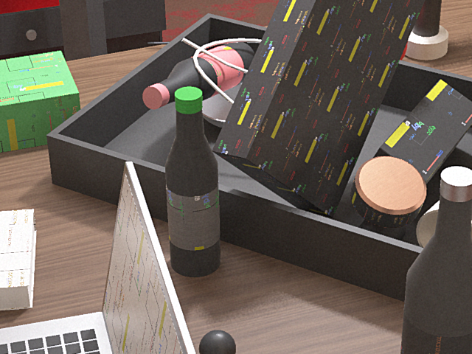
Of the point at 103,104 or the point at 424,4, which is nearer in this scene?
the point at 103,104

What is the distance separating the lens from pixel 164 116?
173.0 centimetres

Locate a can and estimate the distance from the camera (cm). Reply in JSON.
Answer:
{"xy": [388, 192], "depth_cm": 140.6}

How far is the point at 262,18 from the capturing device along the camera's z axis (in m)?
3.90

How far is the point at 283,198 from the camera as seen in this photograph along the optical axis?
1506 mm

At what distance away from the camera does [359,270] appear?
4.575 feet

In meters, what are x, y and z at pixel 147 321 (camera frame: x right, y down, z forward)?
(-0.083, 0.136, 1.148)

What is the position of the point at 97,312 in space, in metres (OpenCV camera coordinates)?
(-0.155, 0.151, 1.358)

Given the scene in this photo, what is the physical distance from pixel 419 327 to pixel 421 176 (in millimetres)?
345

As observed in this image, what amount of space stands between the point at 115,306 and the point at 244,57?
52.9cm

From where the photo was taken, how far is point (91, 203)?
155.6 centimetres

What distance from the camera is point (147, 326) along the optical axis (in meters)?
1.15

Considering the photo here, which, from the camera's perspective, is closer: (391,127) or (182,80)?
(182,80)

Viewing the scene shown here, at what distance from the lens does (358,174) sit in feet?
4.65

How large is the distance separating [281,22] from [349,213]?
262mm

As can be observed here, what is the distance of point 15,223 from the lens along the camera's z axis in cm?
146.5

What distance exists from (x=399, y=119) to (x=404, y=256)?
0.40 metres

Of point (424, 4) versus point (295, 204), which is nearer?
point (295, 204)
